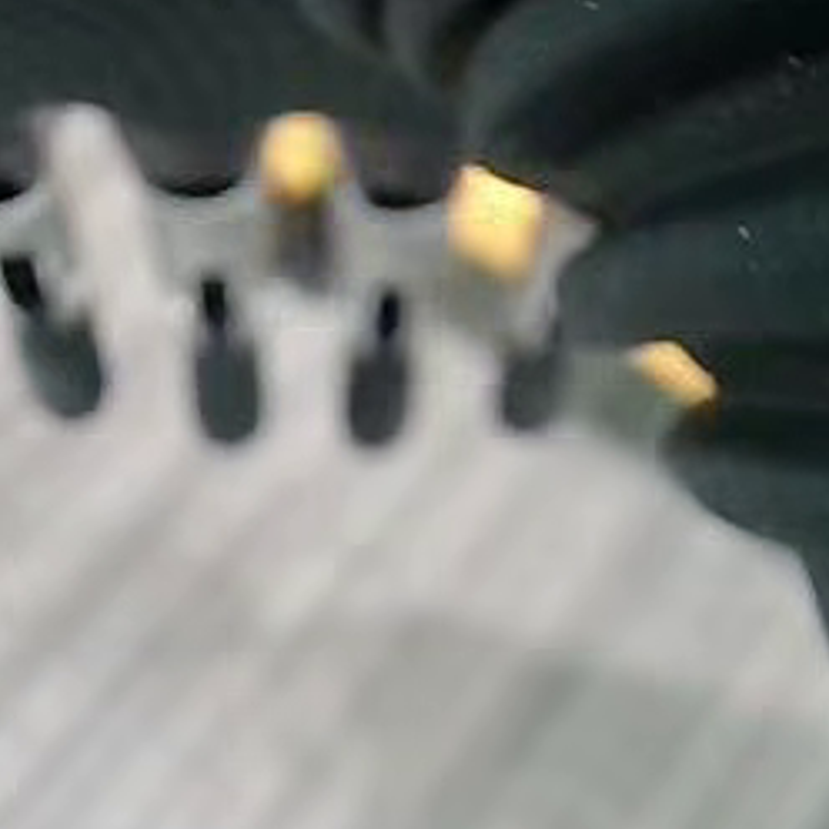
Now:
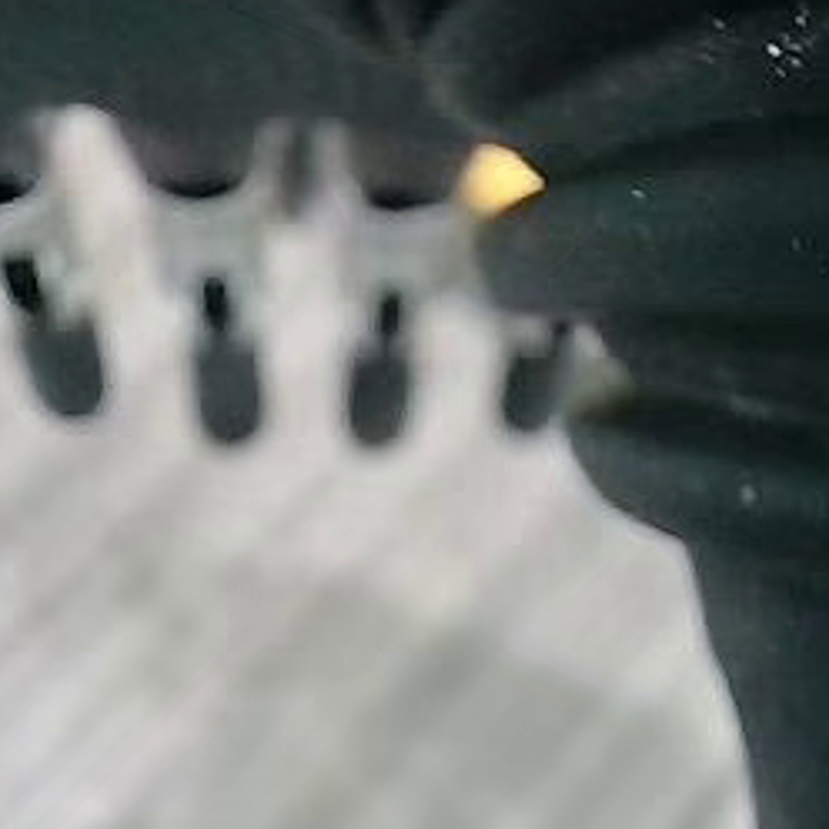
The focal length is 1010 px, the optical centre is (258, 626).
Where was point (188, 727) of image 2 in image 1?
[255, 812]
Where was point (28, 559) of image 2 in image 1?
[83, 656]
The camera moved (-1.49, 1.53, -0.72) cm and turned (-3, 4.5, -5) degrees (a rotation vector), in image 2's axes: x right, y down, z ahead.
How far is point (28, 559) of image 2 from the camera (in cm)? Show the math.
In image 1: (83, 656)
Lens distortion: small
Without the rotation = (83, 656) rotated by (3, -4.5, 5) degrees = (0, 584)
Parallax in x = 0 − 28 = -28 px
Pixels from centre = 0 − 258 = -258 px
Depth = (focal length × move right − pixels from centre × move ahead) / parallax = (1010 × (-1.49) − (-258) × (-0.72)) / (-28) = (-1504.9 − 185.76) / (-28) = -1690.66 / (-28) = 60.4 cm
